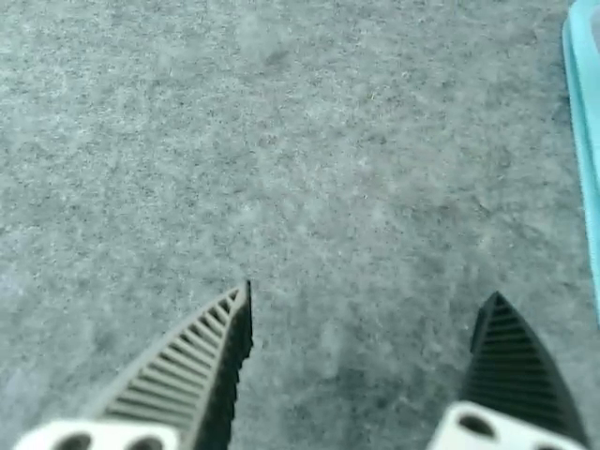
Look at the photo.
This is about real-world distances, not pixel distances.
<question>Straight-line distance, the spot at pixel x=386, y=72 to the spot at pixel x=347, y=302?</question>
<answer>around 106 millimetres</answer>
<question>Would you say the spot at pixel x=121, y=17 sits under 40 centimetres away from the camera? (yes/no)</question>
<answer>yes</answer>
